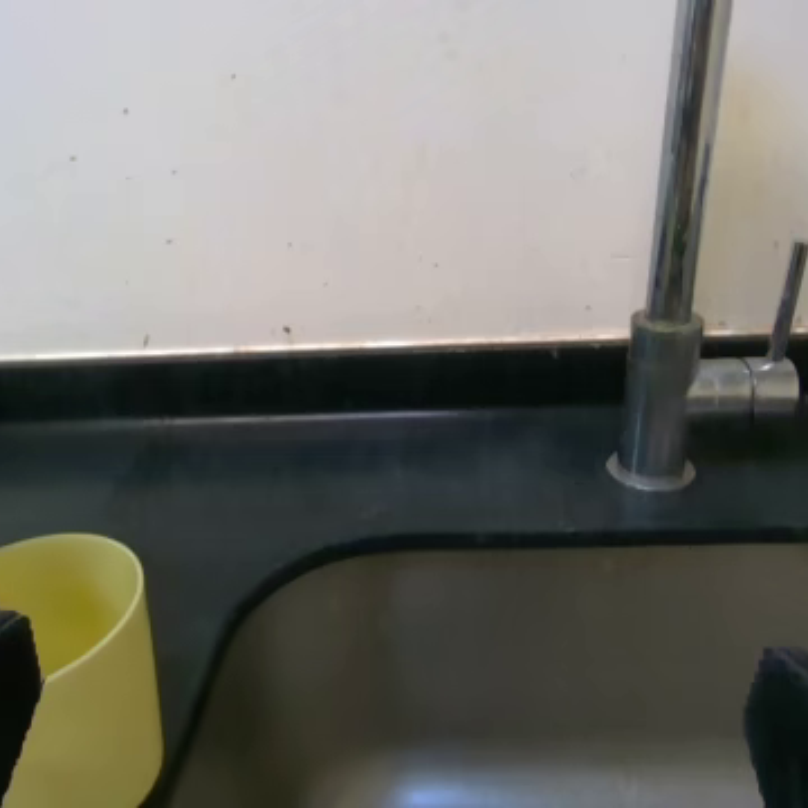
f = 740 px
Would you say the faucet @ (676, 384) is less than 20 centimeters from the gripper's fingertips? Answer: no
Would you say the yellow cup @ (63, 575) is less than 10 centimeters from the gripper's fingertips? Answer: no
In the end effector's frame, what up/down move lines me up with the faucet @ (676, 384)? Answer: 9.2 centimeters down
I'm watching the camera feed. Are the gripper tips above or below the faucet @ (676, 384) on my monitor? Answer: below
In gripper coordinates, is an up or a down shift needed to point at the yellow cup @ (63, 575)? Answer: down
